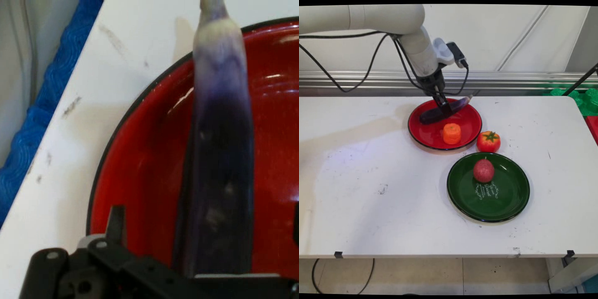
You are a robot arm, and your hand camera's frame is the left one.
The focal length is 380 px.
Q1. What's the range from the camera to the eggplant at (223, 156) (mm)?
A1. 192 millimeters or so.

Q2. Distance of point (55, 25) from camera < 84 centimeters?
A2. yes

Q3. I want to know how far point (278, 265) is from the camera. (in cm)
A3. Estimated at 23.4 centimeters.

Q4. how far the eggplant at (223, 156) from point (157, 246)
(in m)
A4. About 0.085 meters.

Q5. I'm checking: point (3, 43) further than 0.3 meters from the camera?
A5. yes

